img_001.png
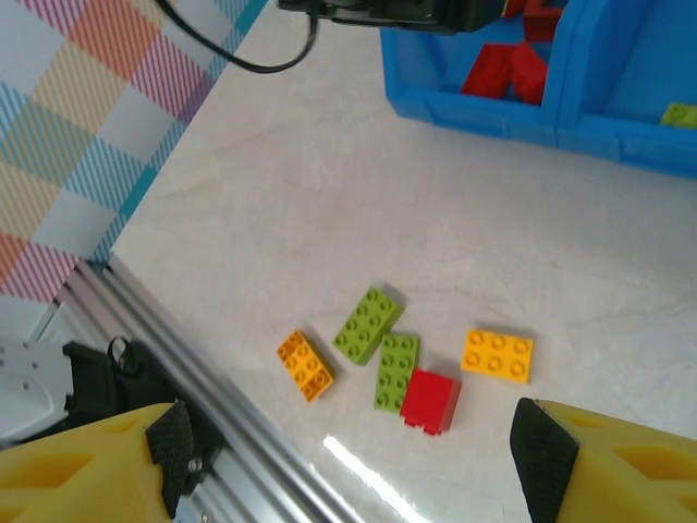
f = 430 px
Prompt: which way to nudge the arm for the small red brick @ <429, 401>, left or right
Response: right

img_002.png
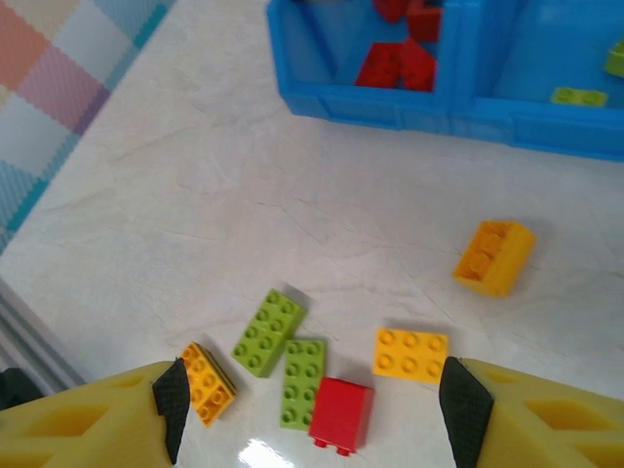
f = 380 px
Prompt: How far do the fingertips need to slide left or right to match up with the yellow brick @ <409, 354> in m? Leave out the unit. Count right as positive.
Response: +0.066

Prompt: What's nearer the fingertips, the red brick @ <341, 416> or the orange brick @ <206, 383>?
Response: red brick

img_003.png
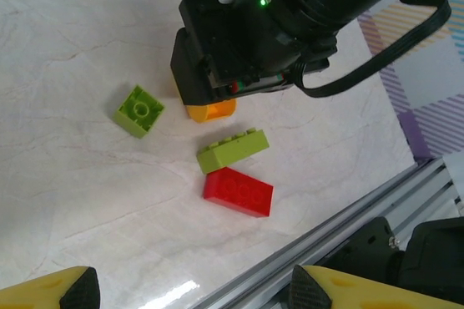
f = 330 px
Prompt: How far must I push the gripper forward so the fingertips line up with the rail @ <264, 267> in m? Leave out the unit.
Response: 0.177

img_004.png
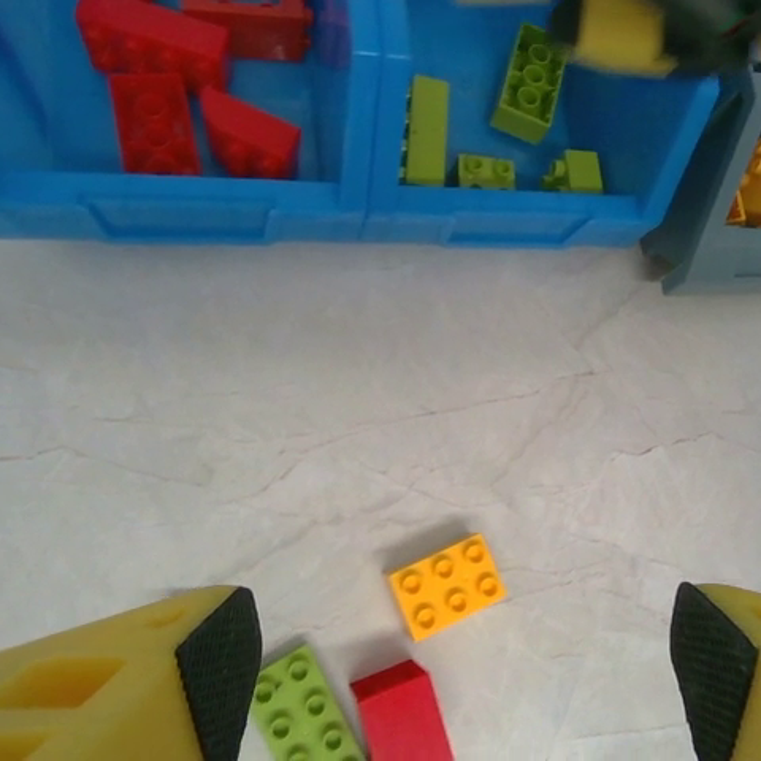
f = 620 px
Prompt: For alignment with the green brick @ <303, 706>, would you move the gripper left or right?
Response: left

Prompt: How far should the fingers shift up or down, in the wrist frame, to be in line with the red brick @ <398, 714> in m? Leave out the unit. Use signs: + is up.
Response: -0.160

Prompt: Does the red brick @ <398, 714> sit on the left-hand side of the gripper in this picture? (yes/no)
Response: Yes.

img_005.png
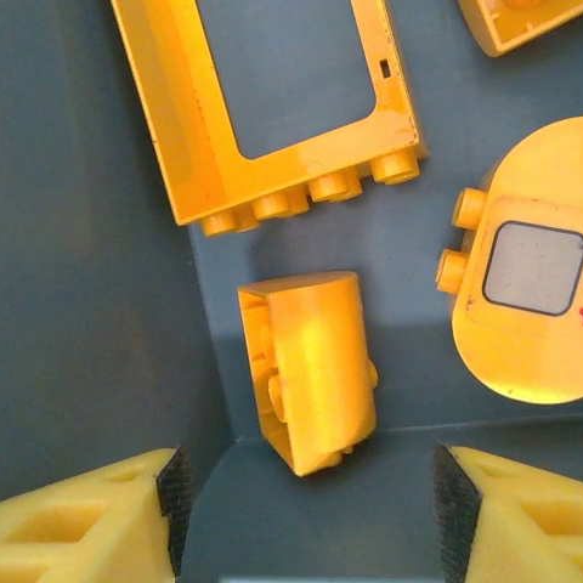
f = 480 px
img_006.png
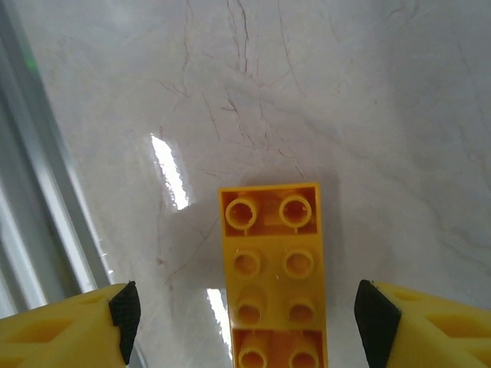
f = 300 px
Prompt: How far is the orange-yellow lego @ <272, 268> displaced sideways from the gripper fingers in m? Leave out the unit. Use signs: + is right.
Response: +0.008

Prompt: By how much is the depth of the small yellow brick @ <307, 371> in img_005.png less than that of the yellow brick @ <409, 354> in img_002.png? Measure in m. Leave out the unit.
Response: 0.137

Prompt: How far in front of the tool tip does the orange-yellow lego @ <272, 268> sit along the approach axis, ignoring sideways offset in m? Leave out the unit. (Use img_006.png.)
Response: 0.005

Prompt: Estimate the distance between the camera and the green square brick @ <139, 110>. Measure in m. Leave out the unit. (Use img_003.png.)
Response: 0.281

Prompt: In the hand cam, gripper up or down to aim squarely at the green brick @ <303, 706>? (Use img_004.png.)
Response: down

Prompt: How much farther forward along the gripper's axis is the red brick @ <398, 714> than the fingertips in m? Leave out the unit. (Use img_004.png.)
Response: 0.100

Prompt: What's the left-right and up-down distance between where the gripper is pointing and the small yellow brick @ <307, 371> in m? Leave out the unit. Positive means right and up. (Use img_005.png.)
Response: (+0.000, +0.003)

